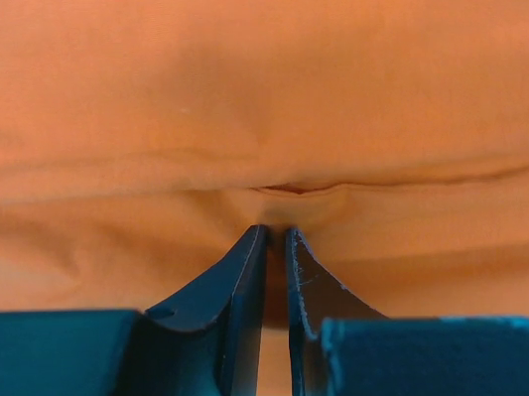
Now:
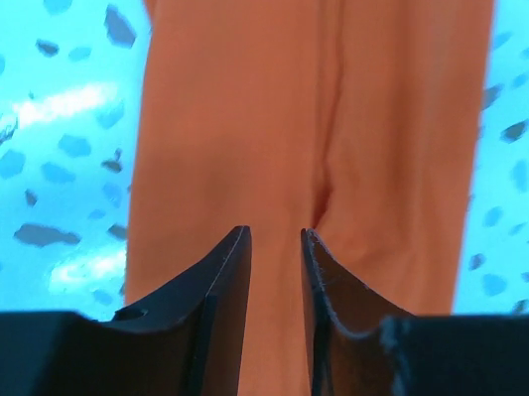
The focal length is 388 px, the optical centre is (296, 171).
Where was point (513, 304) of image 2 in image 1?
out of view
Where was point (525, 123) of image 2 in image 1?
out of view
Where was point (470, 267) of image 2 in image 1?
out of view
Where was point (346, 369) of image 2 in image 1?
on the gripper
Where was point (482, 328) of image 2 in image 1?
on the gripper
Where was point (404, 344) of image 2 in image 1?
on the gripper
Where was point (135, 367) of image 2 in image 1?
on the gripper
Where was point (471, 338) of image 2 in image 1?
on the gripper
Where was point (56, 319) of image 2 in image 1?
on the gripper
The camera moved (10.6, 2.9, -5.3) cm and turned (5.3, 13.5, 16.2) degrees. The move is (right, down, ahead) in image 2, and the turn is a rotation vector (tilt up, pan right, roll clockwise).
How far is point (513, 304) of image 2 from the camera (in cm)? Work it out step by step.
Same point in image 1: out of view, so can't triangulate
Estimated depth ≈ 26.4 cm
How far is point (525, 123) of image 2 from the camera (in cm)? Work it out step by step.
Same point in image 1: out of view, so can't triangulate
Estimated depth ≈ 24.6 cm
